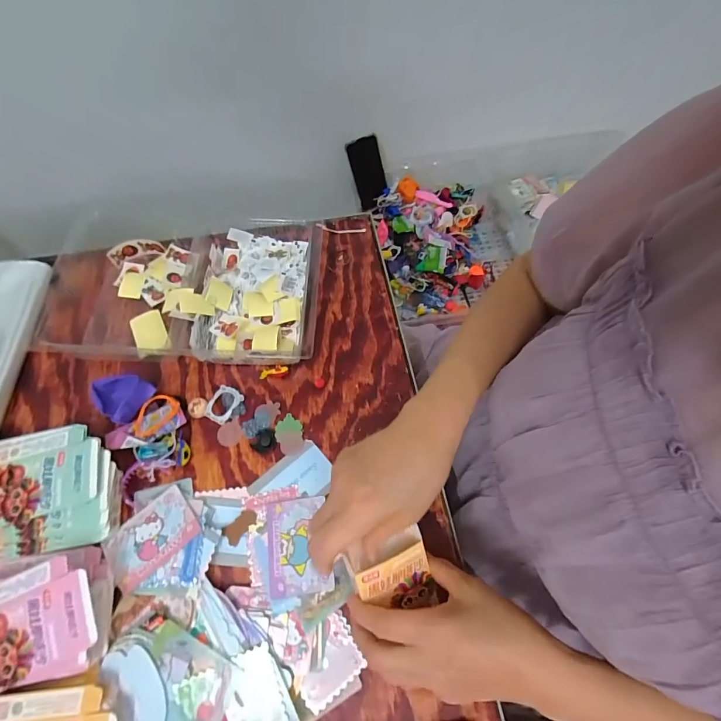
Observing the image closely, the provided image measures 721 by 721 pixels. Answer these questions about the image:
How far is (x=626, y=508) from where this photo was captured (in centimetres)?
20.9

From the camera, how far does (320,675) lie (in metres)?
0.345

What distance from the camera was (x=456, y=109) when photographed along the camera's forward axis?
0.732m

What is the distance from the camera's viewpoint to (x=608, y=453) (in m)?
0.217

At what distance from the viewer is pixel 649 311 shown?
0.673ft

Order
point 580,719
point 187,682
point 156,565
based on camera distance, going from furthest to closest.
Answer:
point 156,565 → point 187,682 → point 580,719

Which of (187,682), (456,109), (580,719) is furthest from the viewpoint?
(456,109)

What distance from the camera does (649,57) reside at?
0.761 meters

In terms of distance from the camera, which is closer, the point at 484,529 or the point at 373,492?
the point at 373,492

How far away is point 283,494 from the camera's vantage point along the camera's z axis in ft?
1.351

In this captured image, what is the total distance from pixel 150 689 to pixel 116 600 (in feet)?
0.278

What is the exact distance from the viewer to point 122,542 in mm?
389

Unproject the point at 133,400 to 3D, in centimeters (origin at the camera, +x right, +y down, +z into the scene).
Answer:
(-26.2, 4.6, 43.4)

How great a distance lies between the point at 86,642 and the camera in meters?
0.325

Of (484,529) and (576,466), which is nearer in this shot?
(576,466)

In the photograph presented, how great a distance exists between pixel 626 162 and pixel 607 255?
6.9 cm

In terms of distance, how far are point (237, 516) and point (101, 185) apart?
2.624ft

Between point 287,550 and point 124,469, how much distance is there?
20.3 cm

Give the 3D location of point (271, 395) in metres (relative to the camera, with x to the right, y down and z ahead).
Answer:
(-0.109, 0.043, 0.458)

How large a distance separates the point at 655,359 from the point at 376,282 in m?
0.366

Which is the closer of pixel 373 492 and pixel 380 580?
pixel 373 492

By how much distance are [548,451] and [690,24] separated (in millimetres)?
994

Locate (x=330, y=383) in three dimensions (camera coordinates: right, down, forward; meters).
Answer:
(-0.036, 0.029, 0.464)
